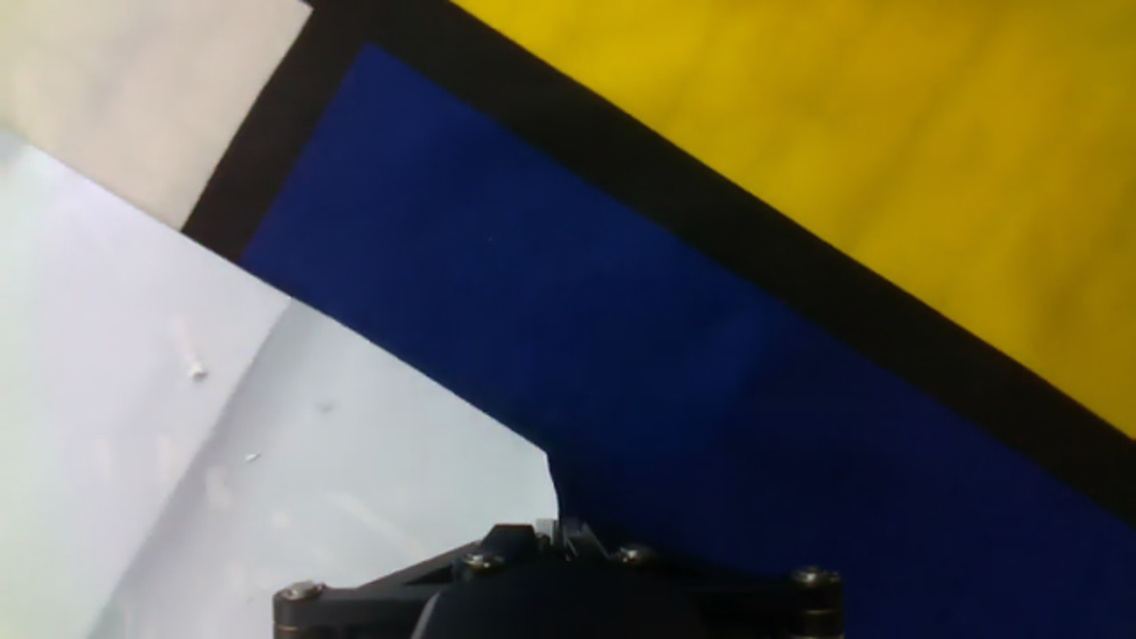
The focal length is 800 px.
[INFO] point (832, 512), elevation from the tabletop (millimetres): 0
